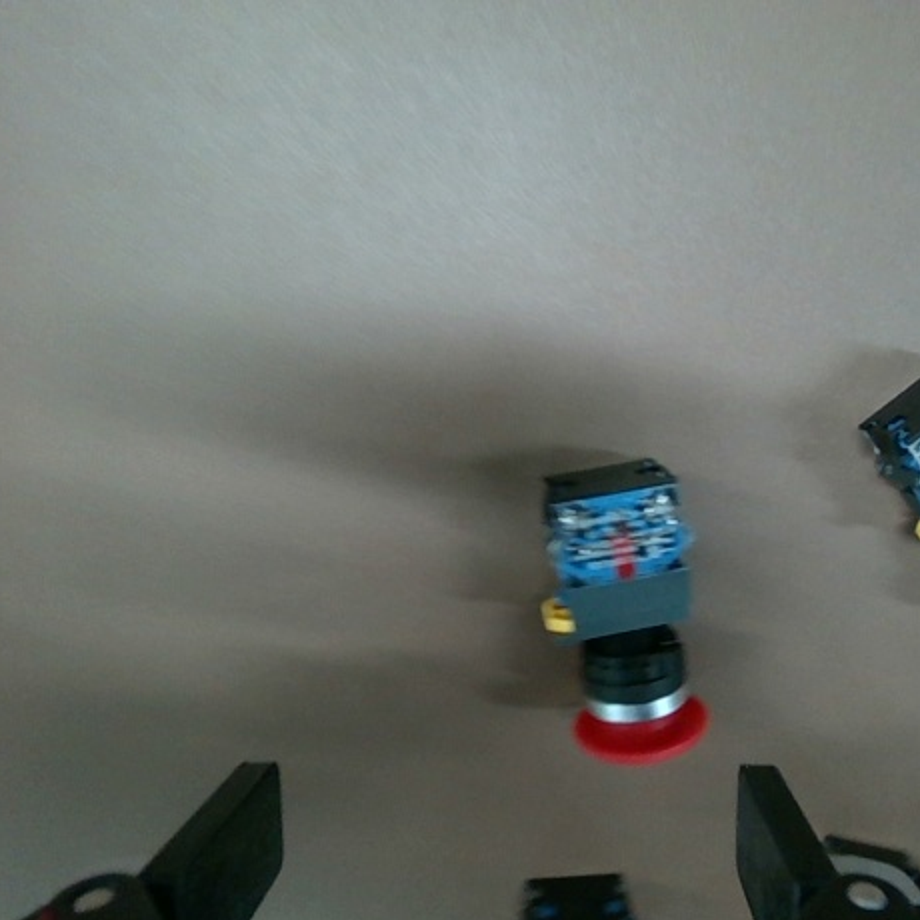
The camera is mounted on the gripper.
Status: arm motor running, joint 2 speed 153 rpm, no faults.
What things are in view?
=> A red push button with a blue and black switch body, parts of two other dark objects at the edges, and two black gripper fingers over a plain greyish surface.
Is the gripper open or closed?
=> The gripper is open.
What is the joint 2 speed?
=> 153 rpm
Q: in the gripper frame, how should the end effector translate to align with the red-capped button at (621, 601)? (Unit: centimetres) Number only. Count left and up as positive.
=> -2.6, +3.0
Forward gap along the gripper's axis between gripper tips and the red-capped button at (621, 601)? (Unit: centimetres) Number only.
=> 3.9
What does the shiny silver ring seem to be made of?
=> It seems to be made of metal.
